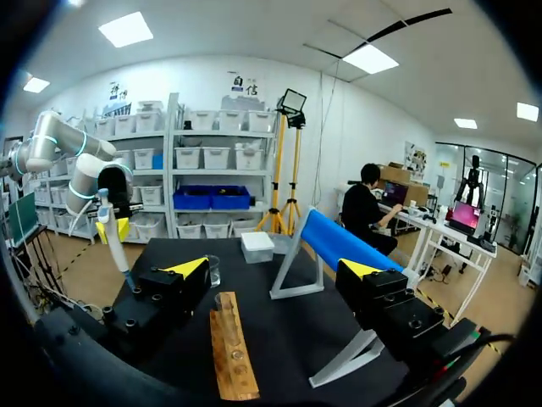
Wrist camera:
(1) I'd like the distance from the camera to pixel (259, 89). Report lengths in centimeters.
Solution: approximately 216.4 cm
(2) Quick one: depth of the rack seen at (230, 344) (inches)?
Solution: approximately 8.6 in
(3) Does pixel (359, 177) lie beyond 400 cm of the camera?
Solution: no
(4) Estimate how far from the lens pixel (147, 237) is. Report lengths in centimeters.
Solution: approximately 167.6 cm
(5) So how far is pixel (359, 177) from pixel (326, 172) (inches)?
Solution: approximately 29.5 in
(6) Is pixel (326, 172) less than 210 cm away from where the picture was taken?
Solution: no
